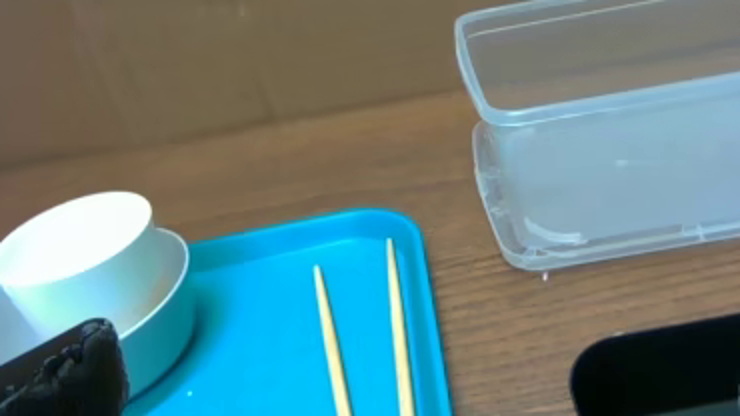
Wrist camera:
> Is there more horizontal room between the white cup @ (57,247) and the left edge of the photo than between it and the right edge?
no
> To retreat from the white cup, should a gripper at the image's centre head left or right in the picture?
right
